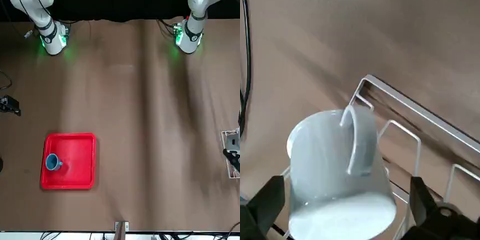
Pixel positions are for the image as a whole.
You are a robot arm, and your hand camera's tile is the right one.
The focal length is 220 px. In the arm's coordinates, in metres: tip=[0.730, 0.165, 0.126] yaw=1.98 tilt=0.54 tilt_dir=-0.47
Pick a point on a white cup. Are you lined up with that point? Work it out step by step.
White cup: pixel (339, 176)
Where the gripper would land: (348, 179)
Offset right in the picture ≈ 0.012 m (measured in the arm's xy plane; from this camera angle, the point appears left of the landing spot)
Offset up in the picture ≈ 0.032 m
Picture right, in the arm's axes = (cos(yaw), sin(yaw)) = (cos(1.98), sin(1.98)) = (-0.398, 0.917)
Picture up, in the arm's axes = (-sin(yaw), cos(yaw)) = (-0.917, -0.398)
Move = offset right × picture right + offset up × picture up = 0.012 × (-0.398, 0.917) + 0.032 × (-0.917, -0.398) = (-0.034, -0.002) m
Target = tip + move = (0.730, 0.165) + (-0.034, -0.002) = (0.696, 0.163) m
Length of the move = √((-0.034)² + (-0.002)²) = 0.034 m
Lined up (within 0.02 m)? 0.034 ≥ 0.02, so no
